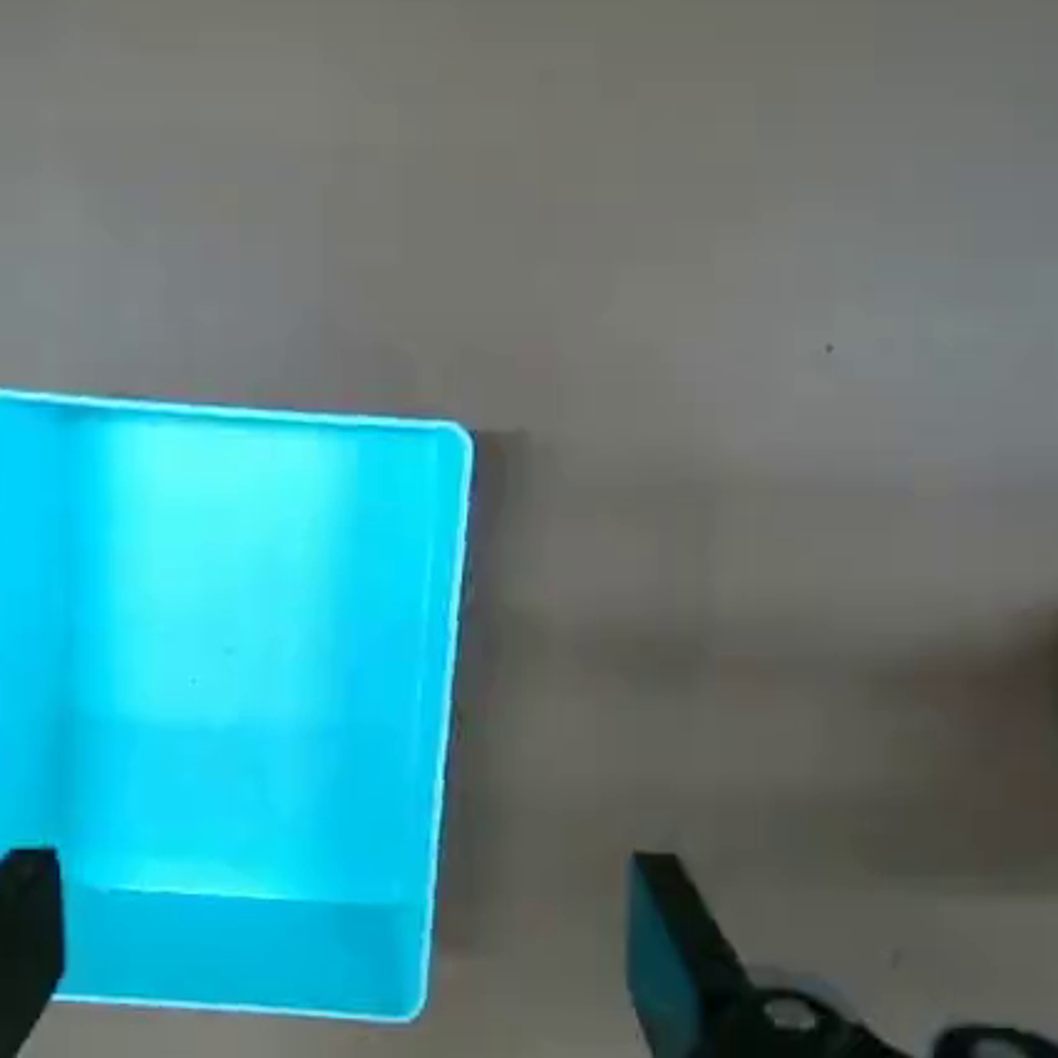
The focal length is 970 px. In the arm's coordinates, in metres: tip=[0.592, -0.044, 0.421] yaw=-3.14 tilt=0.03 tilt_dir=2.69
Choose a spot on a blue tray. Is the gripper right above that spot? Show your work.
Blue tray: pixel (217, 589)
Where the gripper would land: (381, 541)
Gap right in the picture ≈ -0.098 m
Gap up in the picture ≈ -0.029 m
Picture right, in the arm's axes = (cos(yaw), sin(yaw)) = (cos(-3.14), sin(-3.14)) = (-1.000, -0.002)
Picture up, in the arm's axes = (-sin(yaw), cos(yaw)) = (0.002, -1.000)
Move = gap right × picture right + gap up × picture up = -0.098 × (-1.000, -0.002) + (-0.029) × (0.002, -1.000) = (0.098, 0.029) m
Goal = tip + move = (0.592, -0.044) + (0.098, 0.029) = (0.690, -0.015) m
Distance to move = √(0.098² + 0.029²) = 0.102 m
Lined up (within 0.02 m)? 0.102 ≥ 0.02, so no
